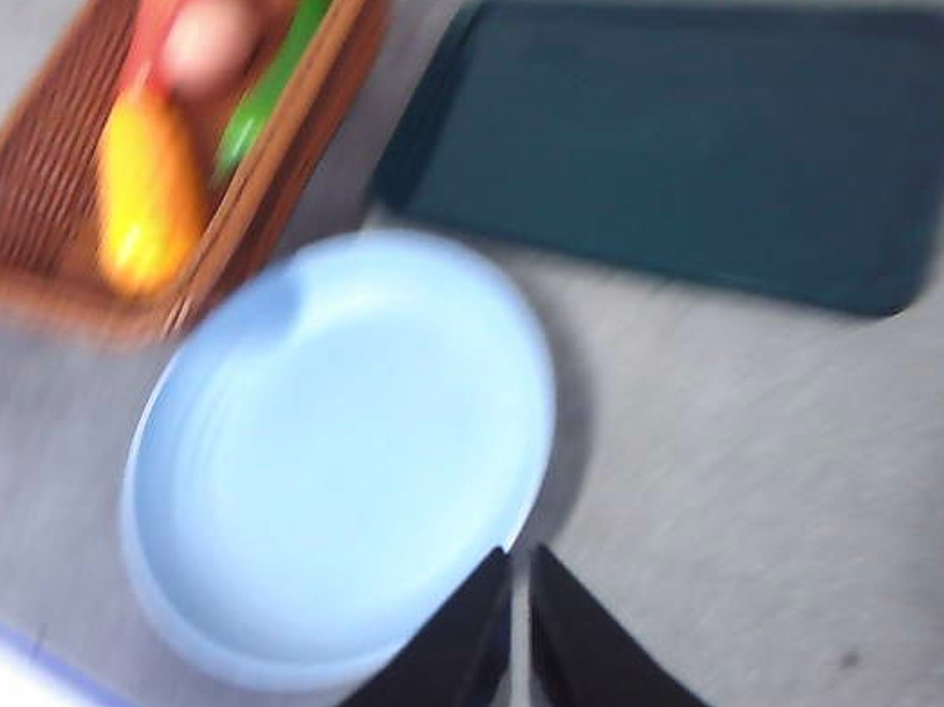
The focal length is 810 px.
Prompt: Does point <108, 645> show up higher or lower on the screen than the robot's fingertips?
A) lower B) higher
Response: A

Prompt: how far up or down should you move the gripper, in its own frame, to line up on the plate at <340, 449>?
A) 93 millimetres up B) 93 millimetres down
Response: B

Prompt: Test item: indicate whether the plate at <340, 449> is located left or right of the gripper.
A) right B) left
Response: B

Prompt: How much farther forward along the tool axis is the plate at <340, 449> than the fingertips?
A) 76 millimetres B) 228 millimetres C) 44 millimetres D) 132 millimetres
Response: B

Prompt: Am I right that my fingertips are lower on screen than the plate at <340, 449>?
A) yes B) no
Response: A

